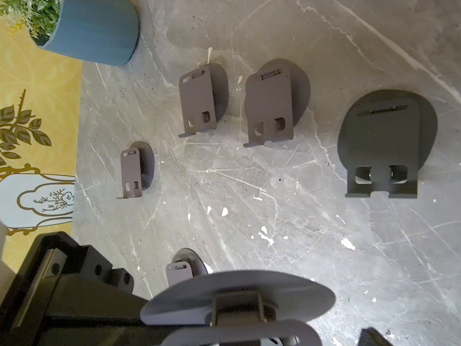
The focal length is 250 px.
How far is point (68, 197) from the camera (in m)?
0.661
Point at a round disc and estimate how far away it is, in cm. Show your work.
Position in the image: (145, 150)
Edge pixels: (139, 141), (151, 183)
Apparent span = sqrt((151 - 139)**2 + (183 - 141)**2) = 44 px
True span ~ 7.6 cm
Distance = focal length * true span / apparent span = 250 * 7.6 / 44 = 43.2 cm
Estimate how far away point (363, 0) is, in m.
0.249
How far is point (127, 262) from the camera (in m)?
0.489
